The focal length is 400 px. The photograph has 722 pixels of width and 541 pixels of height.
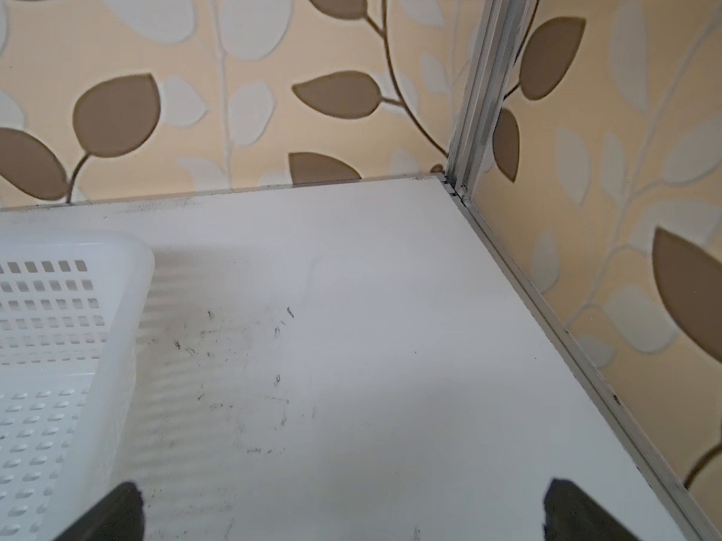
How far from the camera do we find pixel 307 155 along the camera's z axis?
52.7 cm

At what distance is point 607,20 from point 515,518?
15.03 inches

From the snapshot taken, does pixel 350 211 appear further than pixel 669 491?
Yes

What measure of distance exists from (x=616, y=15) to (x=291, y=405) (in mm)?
400

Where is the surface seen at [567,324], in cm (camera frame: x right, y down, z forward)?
(21.9, 5.4, 43.8)

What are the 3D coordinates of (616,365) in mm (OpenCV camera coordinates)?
(236, 83, 384)

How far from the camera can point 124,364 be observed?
7.75 inches

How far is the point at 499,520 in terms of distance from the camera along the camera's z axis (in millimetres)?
256

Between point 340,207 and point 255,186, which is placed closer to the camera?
point 340,207

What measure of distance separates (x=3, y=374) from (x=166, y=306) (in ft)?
0.393

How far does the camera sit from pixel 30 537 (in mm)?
222

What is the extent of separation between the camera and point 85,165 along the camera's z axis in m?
0.464

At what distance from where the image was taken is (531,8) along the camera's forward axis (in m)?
0.447

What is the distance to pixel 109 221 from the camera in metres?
0.436

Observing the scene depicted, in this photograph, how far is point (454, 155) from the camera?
0.571 meters

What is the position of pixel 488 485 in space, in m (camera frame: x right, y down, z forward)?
(0.084, 0.134, 0.271)

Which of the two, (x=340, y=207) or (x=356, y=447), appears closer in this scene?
(x=356, y=447)

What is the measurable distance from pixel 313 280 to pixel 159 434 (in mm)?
181

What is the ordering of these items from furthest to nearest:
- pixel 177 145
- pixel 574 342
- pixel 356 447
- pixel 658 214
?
pixel 177 145
pixel 574 342
pixel 658 214
pixel 356 447

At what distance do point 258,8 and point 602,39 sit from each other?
1.073ft

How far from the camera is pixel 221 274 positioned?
39.0 cm

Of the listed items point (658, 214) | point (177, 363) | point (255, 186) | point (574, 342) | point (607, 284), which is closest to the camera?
point (177, 363)

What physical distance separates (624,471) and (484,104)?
1.320ft
